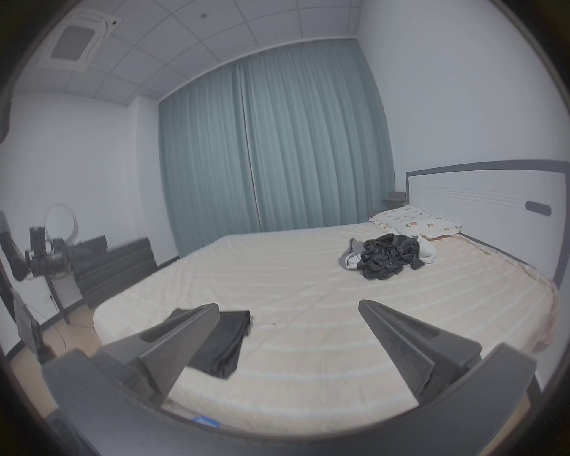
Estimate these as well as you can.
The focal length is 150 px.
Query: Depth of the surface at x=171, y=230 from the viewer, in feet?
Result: 7.4
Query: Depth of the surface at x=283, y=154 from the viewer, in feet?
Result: 5.6
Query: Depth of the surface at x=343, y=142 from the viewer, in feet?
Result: 5.0
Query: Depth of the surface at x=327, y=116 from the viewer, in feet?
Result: 4.9
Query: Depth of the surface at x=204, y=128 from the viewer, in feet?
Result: 5.8
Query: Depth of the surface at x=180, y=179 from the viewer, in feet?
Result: 6.6
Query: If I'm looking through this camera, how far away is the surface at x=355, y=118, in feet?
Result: 4.7
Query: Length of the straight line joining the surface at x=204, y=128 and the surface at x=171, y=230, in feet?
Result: 5.6
